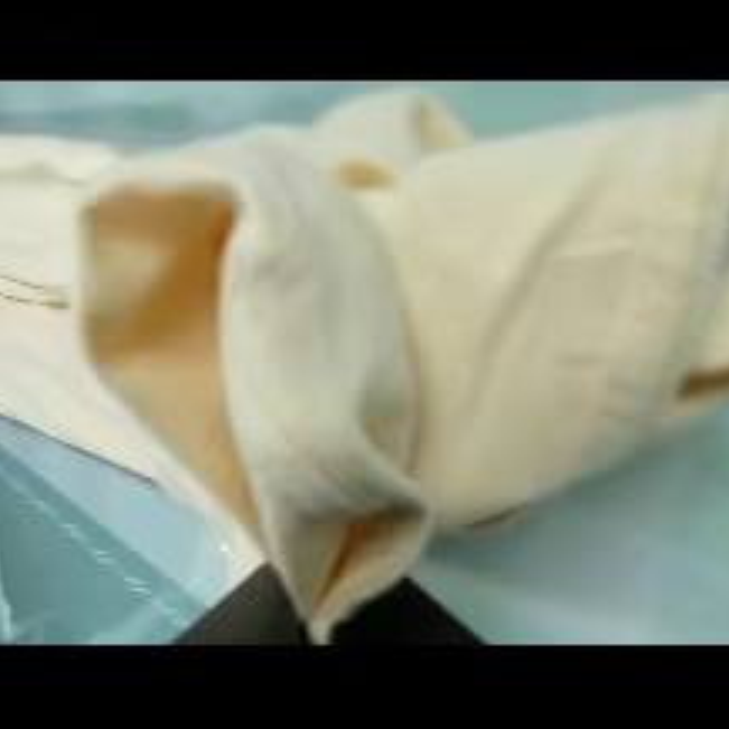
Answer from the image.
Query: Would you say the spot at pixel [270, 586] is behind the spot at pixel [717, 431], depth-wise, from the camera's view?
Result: no
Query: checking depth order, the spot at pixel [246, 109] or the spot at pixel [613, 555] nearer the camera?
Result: the spot at pixel [613, 555]
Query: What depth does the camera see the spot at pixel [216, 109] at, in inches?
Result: roughly 11.3 inches
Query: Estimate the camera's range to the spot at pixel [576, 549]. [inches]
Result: roughly 8.4 inches
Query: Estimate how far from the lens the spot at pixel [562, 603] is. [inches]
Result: roughly 8.6 inches
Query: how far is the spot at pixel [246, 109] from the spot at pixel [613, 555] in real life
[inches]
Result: roughly 7.5 inches
